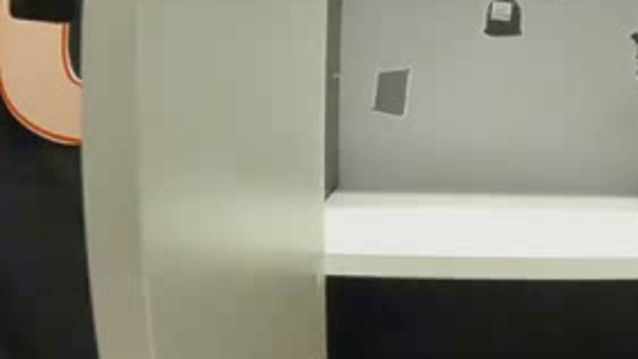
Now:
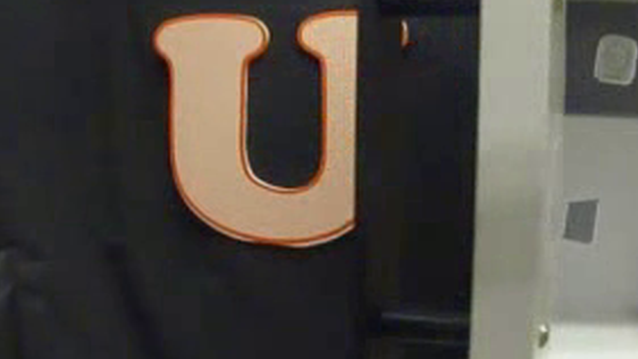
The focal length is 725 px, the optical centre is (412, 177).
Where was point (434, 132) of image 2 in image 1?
hidden
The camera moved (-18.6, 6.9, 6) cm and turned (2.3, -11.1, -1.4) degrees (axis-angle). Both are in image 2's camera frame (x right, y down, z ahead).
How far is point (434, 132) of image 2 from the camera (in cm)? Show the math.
In image 1: hidden, so can't triangulate
Estimated depth ~ 82.3 cm
